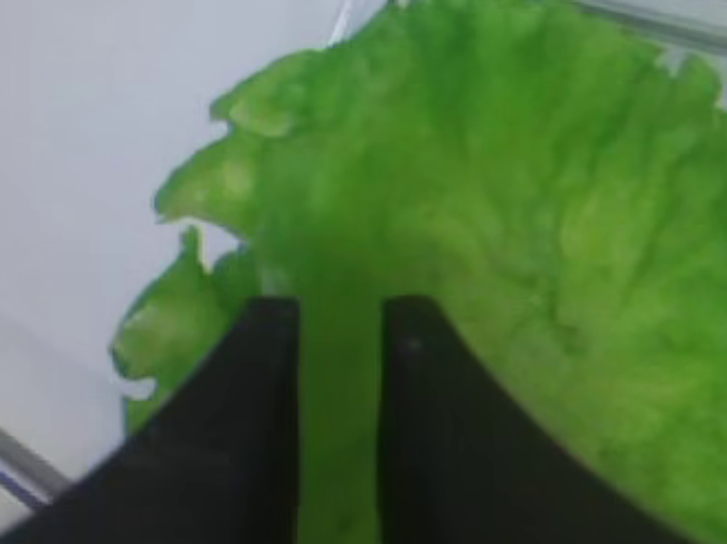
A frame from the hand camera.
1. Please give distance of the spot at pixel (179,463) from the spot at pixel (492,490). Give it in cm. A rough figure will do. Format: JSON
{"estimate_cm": 2}
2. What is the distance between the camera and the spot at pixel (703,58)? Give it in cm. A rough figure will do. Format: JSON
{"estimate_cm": 17}
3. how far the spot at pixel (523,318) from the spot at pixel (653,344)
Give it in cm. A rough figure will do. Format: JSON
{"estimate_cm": 2}
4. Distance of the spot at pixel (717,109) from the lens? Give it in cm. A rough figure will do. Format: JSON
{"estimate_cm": 17}
